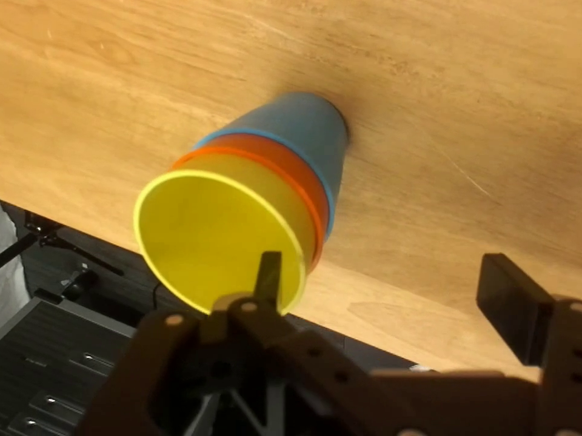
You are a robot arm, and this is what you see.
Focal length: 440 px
The scene depth at the surface at column 402, row 376 is nine centimetres.
For the surface at column 197, row 68 versus the yellow cup at pixel column 198, row 230, closer to the camera is the yellow cup at pixel column 198, row 230.
From where the picture was taken, the orange cup at pixel column 304, row 182 is about eighteen centimetres away.
Comparing how far the surface at column 138, row 413 and the surface at column 499, row 195 are from the camera, the nearer is the surface at column 138, row 413.
The distance between the lens and the surface at column 234, row 352 is eleven centimetres.
